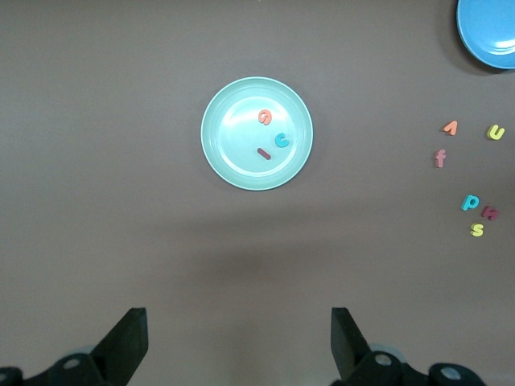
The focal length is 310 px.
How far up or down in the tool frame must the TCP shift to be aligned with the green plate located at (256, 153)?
10.5 cm up
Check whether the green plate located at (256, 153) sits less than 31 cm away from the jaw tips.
no
